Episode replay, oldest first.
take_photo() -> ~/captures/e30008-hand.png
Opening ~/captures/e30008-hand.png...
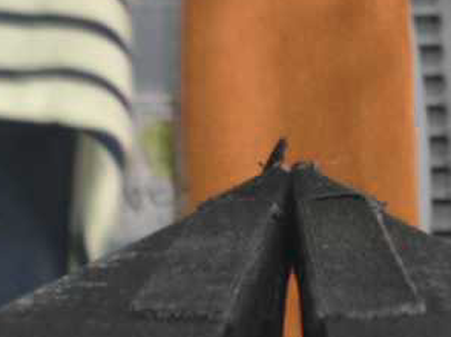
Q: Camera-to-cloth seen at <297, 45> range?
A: 13.2 inches.
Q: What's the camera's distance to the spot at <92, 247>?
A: 12.5 inches.
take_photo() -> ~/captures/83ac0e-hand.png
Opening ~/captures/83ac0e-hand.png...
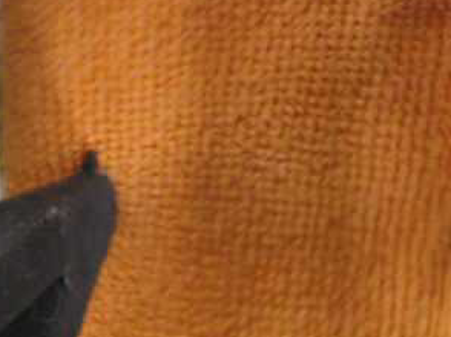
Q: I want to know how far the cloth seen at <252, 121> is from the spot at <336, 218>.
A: 0.9 inches.
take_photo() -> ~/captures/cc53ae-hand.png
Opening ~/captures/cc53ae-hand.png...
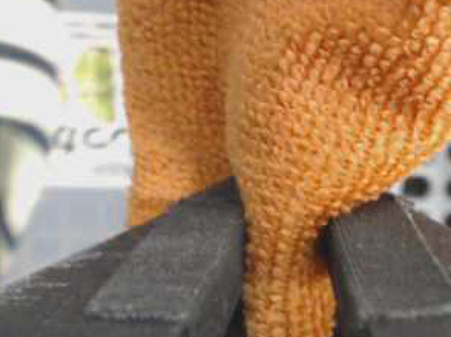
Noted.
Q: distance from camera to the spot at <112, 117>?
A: 13.0 inches.
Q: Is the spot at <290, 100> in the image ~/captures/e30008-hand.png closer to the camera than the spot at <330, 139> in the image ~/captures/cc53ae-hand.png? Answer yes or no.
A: No.
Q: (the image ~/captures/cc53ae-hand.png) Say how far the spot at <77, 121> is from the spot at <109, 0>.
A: 1.6 inches.
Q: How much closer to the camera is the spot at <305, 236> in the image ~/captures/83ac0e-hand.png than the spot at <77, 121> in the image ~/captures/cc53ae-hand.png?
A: 6.4 inches.
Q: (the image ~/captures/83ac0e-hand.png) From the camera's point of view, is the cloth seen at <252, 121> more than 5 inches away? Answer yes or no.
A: Yes.
